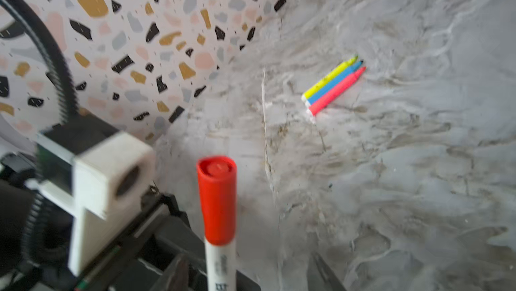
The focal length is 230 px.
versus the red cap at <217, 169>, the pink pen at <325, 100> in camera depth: farther
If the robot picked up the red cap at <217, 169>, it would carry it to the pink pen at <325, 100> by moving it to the right in the frame.
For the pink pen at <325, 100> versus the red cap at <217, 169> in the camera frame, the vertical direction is up.
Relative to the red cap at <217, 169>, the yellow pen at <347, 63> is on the right in the image.
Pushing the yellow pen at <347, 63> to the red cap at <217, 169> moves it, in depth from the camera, closer
